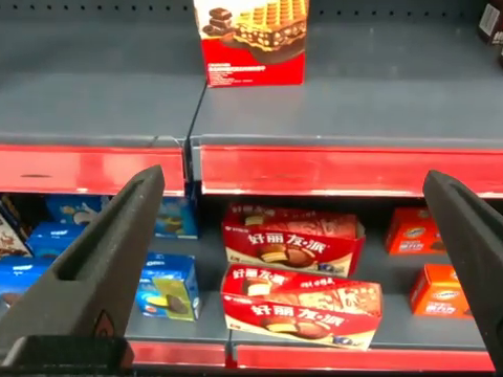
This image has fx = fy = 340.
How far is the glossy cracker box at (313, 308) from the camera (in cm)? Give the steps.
True size ≈ 22.7 cm
Opposite edges: (222, 295), (379, 318)
Size in the image = √((379 − 222)² + (318 − 295)²) = 159 px
Depth = focal length × true size / size in the image = 340 × 22.7 / 159 = 48.5 cm
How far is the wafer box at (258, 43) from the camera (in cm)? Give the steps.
True size ≈ 9.5 cm
Opposite edges: (201, 43), (305, 43)
Size in the image = 305 − 201 = 104 px
Depth = focal length × true size / size in the image = 340 × 9.5 / 104 = 31.1 cm
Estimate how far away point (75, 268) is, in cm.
8.0
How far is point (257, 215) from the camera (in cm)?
60.6
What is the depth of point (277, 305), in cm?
49.8
